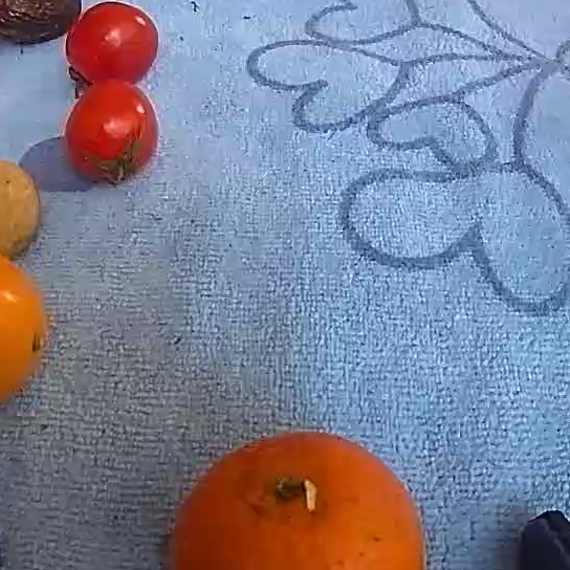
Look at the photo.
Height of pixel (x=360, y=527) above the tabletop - 30 mm
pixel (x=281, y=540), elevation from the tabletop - 31 mm
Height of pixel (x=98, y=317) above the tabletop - 0 mm
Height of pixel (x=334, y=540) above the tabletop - 31 mm
